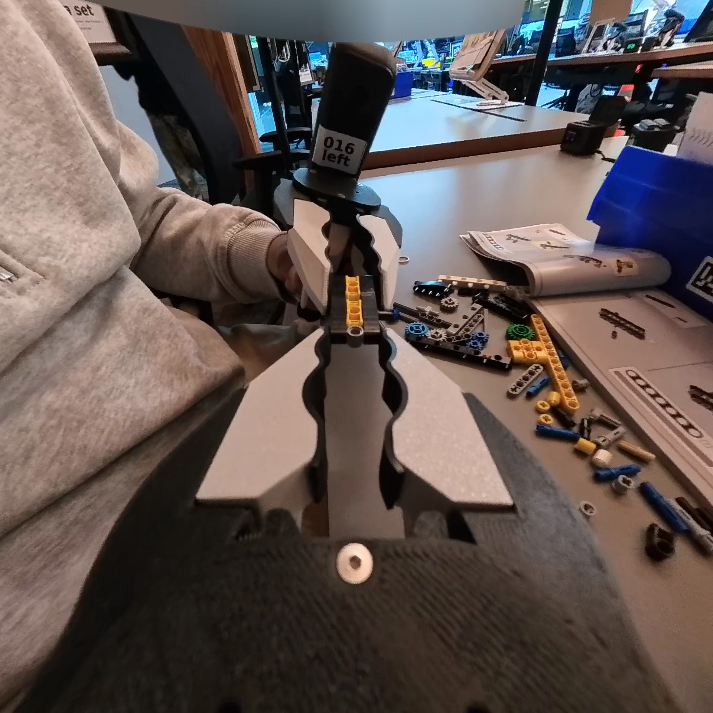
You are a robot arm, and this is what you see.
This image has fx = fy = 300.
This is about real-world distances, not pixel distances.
I'd like to know the distance between point [249, 490] and point [185, 207].
About 39.8 centimetres.
Between point [276, 315] and point [68, 369], what's the distance?
About 85.5 centimetres.
Is the distance from the camera to point [160, 362] greater than the distance to point [185, 207]?
Nope.
how much farther is point [613, 12] compared to point [249, 490]
About 178.1 centimetres.
